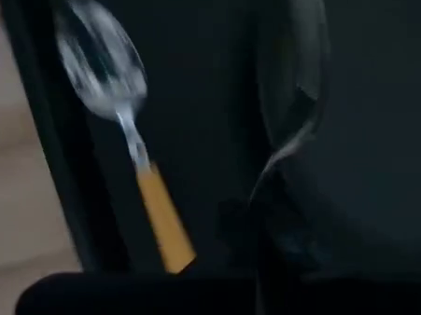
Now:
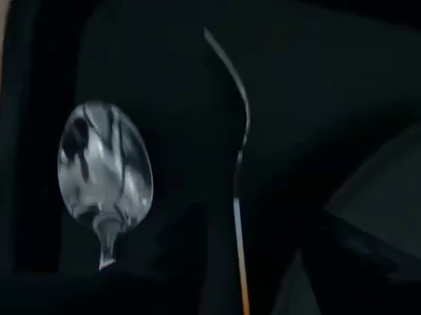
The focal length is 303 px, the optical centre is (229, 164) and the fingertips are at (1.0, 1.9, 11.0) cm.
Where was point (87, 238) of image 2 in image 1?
[109, 128]
